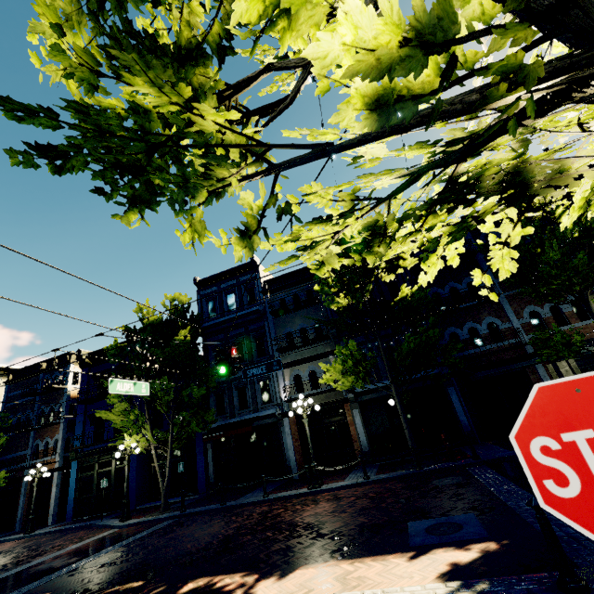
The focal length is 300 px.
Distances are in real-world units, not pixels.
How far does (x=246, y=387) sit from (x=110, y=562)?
10915 mm

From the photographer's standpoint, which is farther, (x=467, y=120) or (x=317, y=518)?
(x=317, y=518)

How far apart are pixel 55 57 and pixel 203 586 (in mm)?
7814

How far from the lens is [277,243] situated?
2961 millimetres

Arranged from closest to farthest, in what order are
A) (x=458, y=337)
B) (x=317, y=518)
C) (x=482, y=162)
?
1. (x=482, y=162)
2. (x=317, y=518)
3. (x=458, y=337)

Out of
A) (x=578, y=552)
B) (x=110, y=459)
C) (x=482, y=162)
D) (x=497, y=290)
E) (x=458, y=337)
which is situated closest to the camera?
(x=482, y=162)

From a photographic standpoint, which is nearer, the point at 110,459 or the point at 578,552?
the point at 578,552

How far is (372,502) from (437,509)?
2298mm

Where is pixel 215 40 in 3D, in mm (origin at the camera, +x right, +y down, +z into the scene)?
(-508, -1605, 1857)

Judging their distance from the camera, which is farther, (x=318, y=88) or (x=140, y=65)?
(x=318, y=88)

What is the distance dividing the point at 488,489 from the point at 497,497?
830 mm

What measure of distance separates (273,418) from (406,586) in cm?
1413

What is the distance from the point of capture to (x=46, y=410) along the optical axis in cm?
2358

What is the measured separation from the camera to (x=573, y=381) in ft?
2.96

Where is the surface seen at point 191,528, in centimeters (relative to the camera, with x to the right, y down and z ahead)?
(-370, 814, 1045)

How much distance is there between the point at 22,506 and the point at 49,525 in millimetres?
3540

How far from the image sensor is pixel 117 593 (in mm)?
6160

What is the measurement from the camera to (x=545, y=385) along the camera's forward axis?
3.05 ft

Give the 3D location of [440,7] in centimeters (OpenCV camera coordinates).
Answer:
(40, -80, 82)

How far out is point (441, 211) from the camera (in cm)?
266

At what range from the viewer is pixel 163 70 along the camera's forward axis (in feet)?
3.55

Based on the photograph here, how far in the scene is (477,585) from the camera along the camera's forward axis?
3814 millimetres

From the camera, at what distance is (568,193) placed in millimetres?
16781
